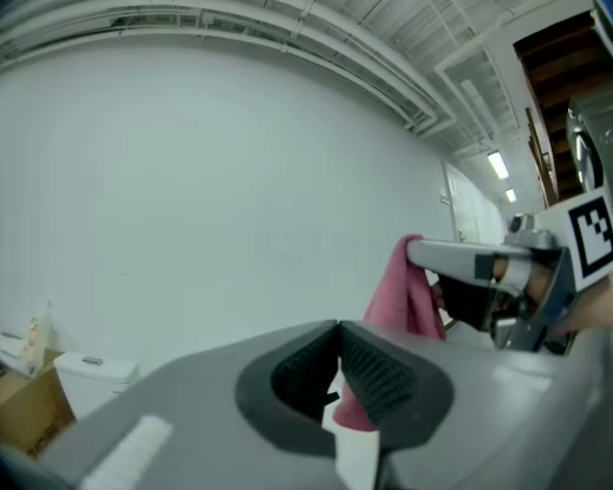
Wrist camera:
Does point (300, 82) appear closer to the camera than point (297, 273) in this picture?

no

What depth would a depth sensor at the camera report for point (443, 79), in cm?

Its depth is about 91.3 cm.

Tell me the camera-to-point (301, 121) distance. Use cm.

It's roughly 102.9 cm from the lens.

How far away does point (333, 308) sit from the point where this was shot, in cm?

I'd say 97.2 cm.

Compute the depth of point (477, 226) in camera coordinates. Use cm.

Close to 226.2 cm.

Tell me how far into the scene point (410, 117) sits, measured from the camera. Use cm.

Somewhere near 144.3 cm.

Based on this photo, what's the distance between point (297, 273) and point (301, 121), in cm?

roughly 96.9 cm

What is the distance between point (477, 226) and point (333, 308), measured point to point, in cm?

317.5 cm

